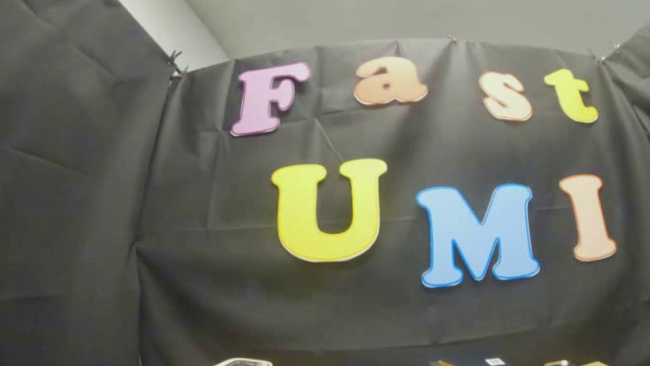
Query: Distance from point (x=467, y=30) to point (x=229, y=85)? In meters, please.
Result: My estimate is 1.903 meters.
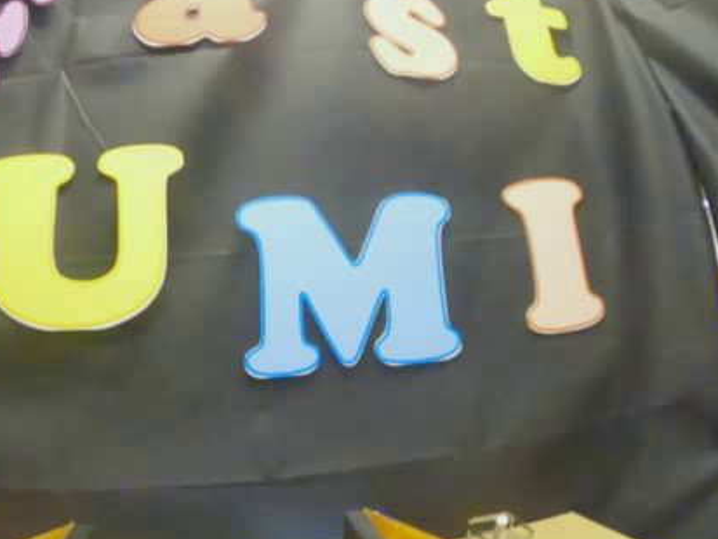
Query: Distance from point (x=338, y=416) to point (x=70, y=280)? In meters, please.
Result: My estimate is 0.503 meters.
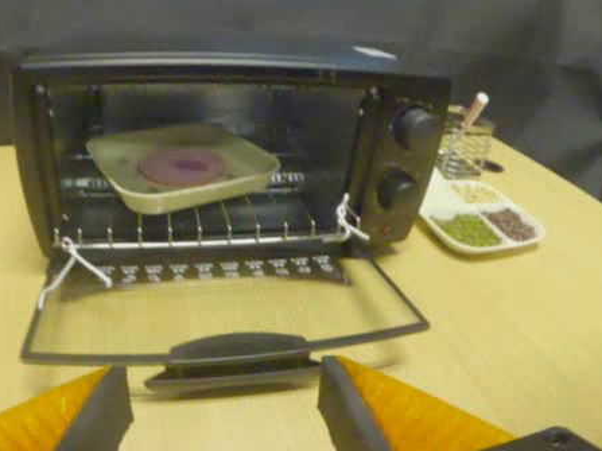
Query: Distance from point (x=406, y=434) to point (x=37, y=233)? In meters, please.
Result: My estimate is 0.340 meters.
